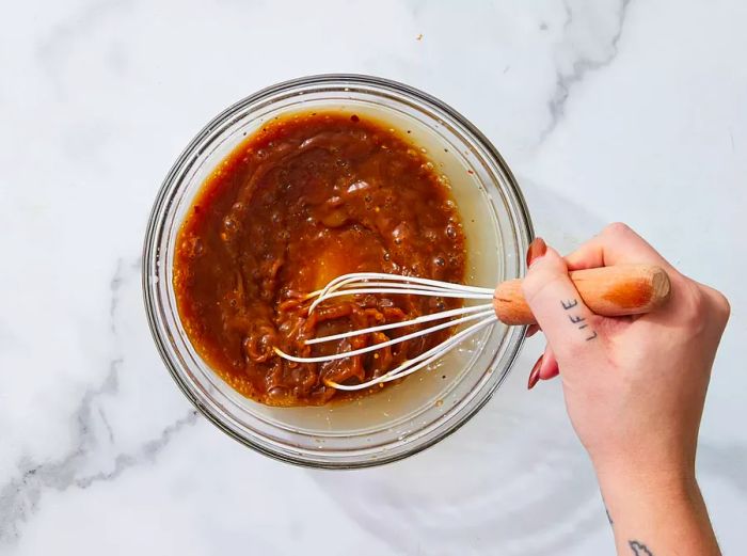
Of the wooden whisk handle and the spot at [522, 382], the camera is farther from the spot at [522, 382].
Judging by eye, the spot at [474, 60] is 684 millimetres from the camera.
From the viewpoint of this photo, the brown sauce at [306, 244] is 662 millimetres away.
Relative to the camera, the glass bowl at [418, 392] sits at a depth of 669 millimetres.
The bowl rim sits 646 millimetres from the camera.
The spot at [386, 313] lies at roughly 655 millimetres from the camera.
The image puts the spot at [256, 132] at a depth of 657 millimetres.
